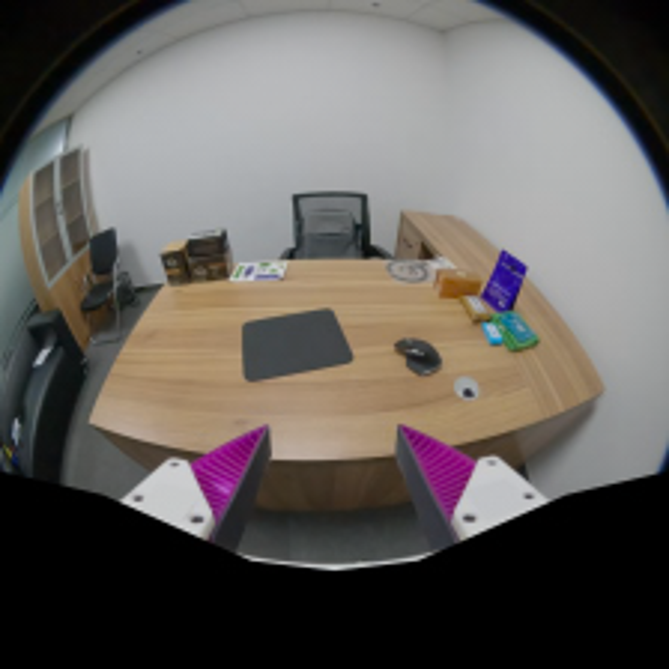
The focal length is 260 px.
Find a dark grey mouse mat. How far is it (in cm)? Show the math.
Location: (291, 347)
Opposite edges: (242, 353), (342, 333)
Span in pixels = √((342 - 242)² + (353 - 333)²) = 102 px
True span ≈ 25.6 cm
Depth = focal length · true span / span in pixels = 260 · 25.6 / 102 = 65.3 cm
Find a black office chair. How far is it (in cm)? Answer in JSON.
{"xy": [327, 228], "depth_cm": 127.8}
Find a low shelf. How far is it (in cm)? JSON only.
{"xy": [201, 261], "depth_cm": 80.5}
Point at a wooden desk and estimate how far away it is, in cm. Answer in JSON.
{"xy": [210, 383], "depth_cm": 54.3}
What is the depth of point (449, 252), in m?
1.10
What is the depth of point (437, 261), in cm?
100.4
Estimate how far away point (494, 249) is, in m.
1.22
